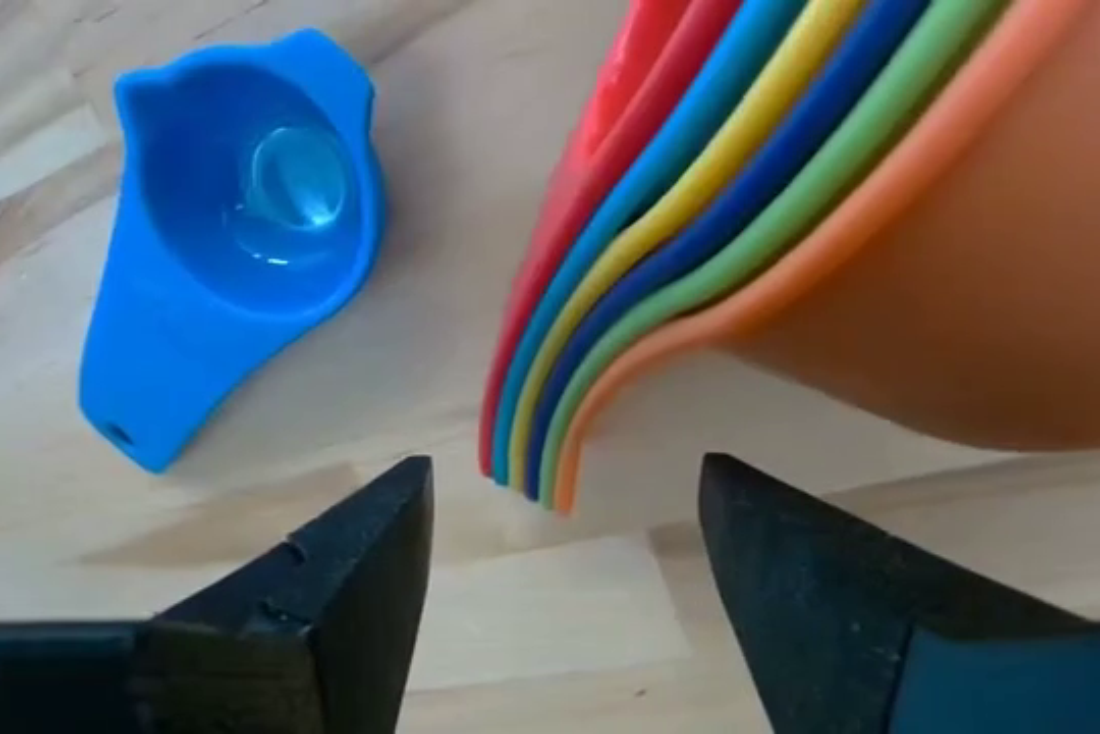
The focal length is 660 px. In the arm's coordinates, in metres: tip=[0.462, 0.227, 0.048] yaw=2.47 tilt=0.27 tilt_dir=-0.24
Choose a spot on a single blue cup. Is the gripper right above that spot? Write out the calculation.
Single blue cup: pixel (245, 194)
Spot straight below the gripper: (585, 443)
Offset right in the image ≈ -0.080 m
Offset up in the image ≈ 0.033 m
Image right, in the arm's axes = (cos(yaw), sin(yaw)) = (cos(2.47), sin(2.47)) = (-0.783, 0.622)
Image up, in the arm's axes = (-sin(yaw), cos(yaw)) = (-0.622, -0.783)
Move = offset right × image right + offset up × image up = -0.080 × (-0.783, 0.622) + 0.033 × (-0.622, -0.783) = (0.042, -0.076) m
New position = tip + move = (0.462, 0.227) + (0.042, -0.076) = (0.504, 0.151) m
Length of the move = √(0.042² + (-0.076)²) = 0.087 m
Lined up (within 0.02 m)? 0.087 ≥ 0.02, so no
